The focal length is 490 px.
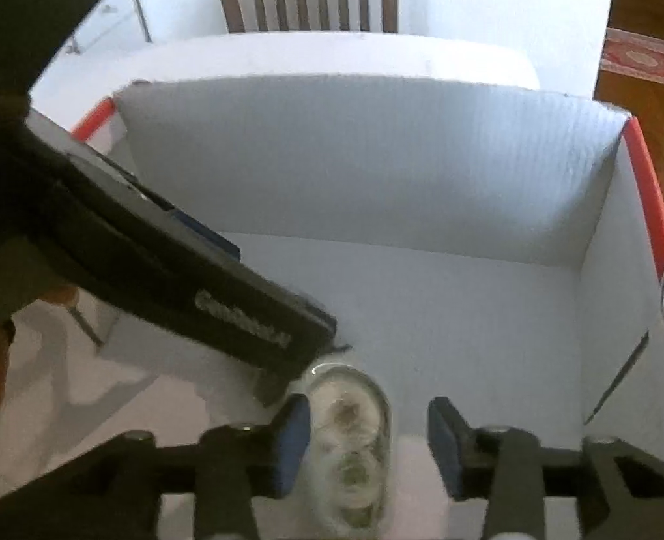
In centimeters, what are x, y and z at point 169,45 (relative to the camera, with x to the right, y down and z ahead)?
(-22.3, -30.2, 58.2)

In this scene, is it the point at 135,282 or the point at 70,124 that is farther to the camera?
the point at 70,124

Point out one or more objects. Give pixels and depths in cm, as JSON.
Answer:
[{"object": "round disc", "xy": [352, 452], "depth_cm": 19.2}]

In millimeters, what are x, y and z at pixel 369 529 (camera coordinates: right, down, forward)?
(13, 103, 173)

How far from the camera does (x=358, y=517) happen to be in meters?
0.175

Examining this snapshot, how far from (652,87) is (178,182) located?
7.933ft

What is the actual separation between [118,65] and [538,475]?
26.46 inches

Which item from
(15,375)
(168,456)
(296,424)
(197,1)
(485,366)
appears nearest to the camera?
(168,456)

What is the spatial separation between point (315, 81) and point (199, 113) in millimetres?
70

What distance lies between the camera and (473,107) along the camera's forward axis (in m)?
0.209

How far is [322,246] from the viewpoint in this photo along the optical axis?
294mm

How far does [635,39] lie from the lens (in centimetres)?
213.7

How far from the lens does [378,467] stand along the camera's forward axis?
188mm

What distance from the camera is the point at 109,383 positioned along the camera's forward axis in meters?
0.247

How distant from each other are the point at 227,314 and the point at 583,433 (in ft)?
0.569

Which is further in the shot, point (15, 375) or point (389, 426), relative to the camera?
point (15, 375)

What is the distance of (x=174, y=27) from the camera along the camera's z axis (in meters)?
1.268

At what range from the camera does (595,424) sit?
7.08 inches
